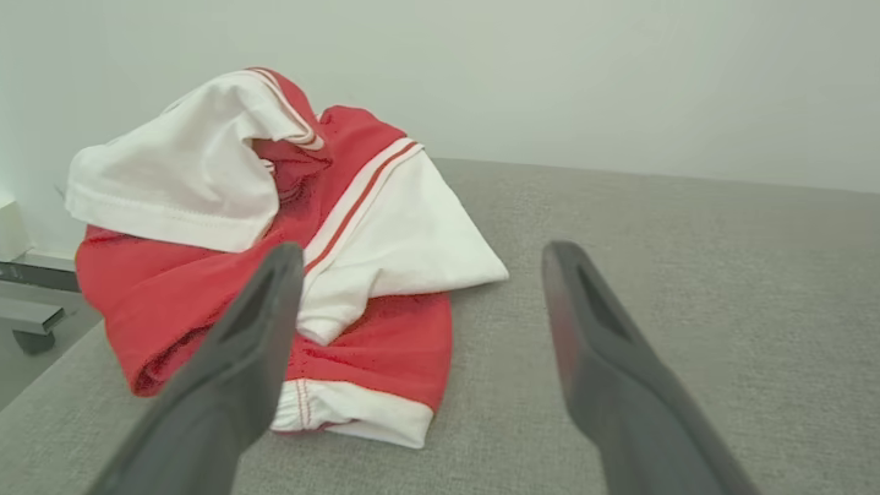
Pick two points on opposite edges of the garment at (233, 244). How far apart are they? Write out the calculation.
Actual size ≈ 21.4 cm
Opposite edges: (70, 175), (451, 337)
Size in pixels = √((451 − 70)² + (337 − 175)²) = 414 px
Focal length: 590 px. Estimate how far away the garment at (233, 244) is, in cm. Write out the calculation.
Depth = focal length × actual size ÷ size in pixels = 590 × 21.4 ÷ 414 = 30.5 cm
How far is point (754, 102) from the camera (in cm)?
60.3
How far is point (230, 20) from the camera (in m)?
0.695
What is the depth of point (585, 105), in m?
0.644
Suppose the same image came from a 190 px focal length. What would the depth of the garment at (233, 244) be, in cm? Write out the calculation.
Depth = focal length × actual size ÷ size in pixels = 190 × 21.4 ÷ 414 = 9.8 cm
